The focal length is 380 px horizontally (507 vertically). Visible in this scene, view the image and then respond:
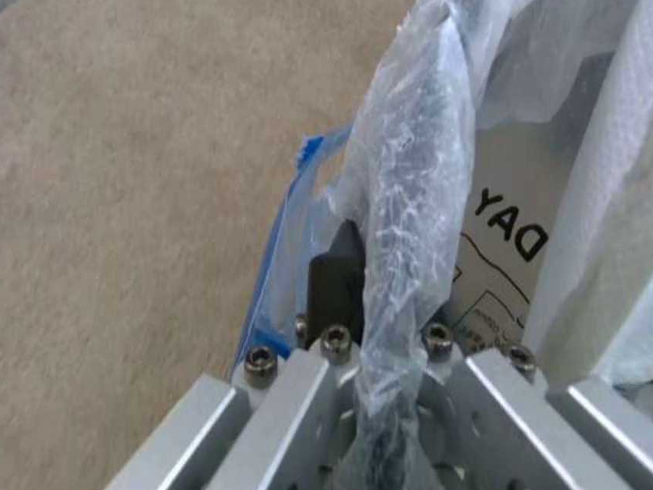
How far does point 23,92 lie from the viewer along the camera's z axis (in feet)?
1.70

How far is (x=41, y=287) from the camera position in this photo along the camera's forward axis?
0.41 meters

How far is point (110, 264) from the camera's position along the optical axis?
42.3 centimetres

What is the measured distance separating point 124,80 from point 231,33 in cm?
17.0

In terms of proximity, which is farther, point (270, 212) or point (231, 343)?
point (270, 212)

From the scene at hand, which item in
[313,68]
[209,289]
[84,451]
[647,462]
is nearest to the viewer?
[647,462]

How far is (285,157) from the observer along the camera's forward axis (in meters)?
0.51

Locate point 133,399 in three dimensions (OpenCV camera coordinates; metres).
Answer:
(-0.186, 0.112, 0.361)

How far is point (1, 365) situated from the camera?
1.246 ft

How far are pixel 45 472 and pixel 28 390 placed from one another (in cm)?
7.0

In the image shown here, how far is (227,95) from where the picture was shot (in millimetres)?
550

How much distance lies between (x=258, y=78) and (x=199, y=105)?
93 mm

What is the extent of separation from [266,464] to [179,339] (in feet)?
1.16

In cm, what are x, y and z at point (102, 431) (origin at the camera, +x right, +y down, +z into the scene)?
(-21.0, 13.1, 34.9)

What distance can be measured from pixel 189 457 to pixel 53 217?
488 millimetres

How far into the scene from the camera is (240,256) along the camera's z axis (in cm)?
44.0

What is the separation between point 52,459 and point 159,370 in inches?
4.17

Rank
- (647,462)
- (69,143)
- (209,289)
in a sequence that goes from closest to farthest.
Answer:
(647,462)
(209,289)
(69,143)

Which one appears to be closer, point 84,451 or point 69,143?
point 84,451

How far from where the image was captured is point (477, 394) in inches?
3.33

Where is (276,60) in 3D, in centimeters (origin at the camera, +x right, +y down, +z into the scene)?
(-7.6, -21.4, 58.7)

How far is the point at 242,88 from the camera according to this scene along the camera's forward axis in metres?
0.56

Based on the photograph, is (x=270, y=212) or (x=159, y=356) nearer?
(x=159, y=356)
